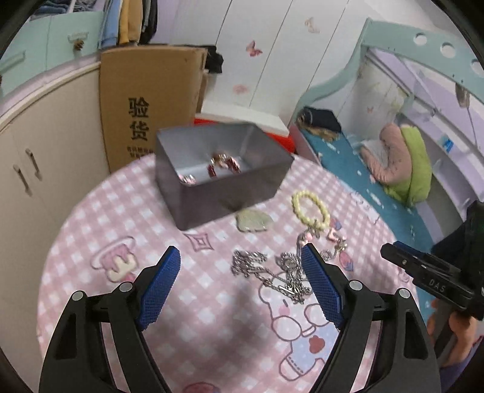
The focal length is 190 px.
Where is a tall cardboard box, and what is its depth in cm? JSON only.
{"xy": [145, 105], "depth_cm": 65.1}
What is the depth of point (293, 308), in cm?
16.2
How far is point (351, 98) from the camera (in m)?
1.273
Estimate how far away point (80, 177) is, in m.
0.617
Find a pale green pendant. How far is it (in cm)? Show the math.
Position in the image: (253, 221)
Endpoints: (253, 208), (254, 232)
Apparent size = sqrt((254 - 253)**2 + (232 - 208)**2) = 24 px
Physical size ~ 2.9 cm
Distance = focal length * physical size / apparent size = 190 * 2.9 / 24 = 23.0 cm
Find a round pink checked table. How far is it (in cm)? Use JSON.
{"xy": [121, 229], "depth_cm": 16.8}
